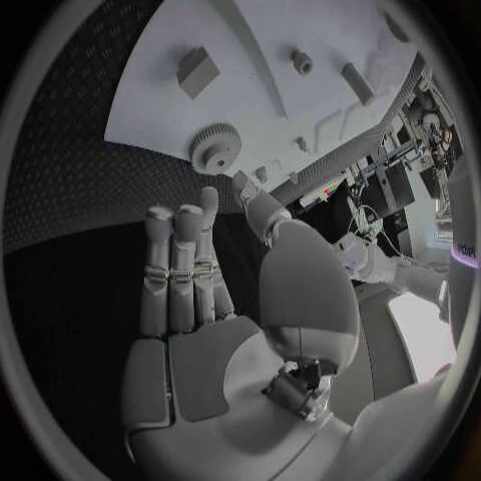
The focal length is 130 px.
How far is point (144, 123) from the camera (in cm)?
8.1
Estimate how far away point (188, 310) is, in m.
0.084
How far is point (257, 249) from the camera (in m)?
1.159
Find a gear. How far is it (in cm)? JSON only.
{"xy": [215, 147], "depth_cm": 12.6}
